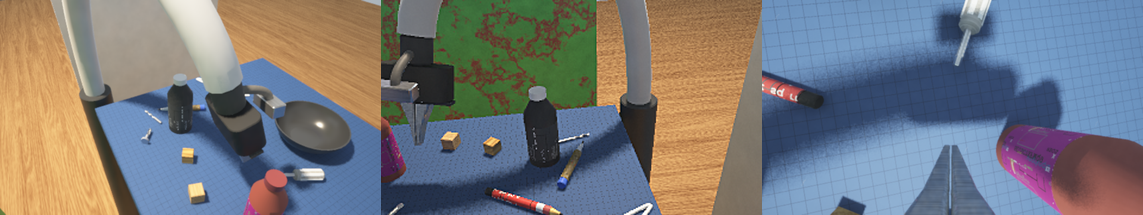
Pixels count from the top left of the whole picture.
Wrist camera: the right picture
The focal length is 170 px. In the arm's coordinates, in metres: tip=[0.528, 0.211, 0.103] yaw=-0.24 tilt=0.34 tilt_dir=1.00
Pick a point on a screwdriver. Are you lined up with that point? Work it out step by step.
Screwdriver: pixel (970, 24)
Where the gripper would land: (942, 137)
Gap right in the picture ≈ 0.026 m
Gap up in the picture ≈ 0.113 m
Picture right, in the arm's axes = (cos(yaw), sin(yaw)) = (cos(-0.24), sin(-0.24)) = (0.971, -0.238)
Picture up, in the arm's axes = (-sin(yaw), cos(yaw)) = (0.238, 0.971)
Move = gap right × picture right + gap up × picture up = 0.026 × (0.971, -0.238) + 0.113 × (0.238, 0.971) = (0.052, 0.104) m
Goal = tip + move = (0.528, 0.211) + (0.052, 0.104) = (0.580, 0.315) m
Length of the move = √(0.052² + 0.104²) = 0.116 m
Lined up (within 0.02 m)? 0.116 ≥ 0.02, so no
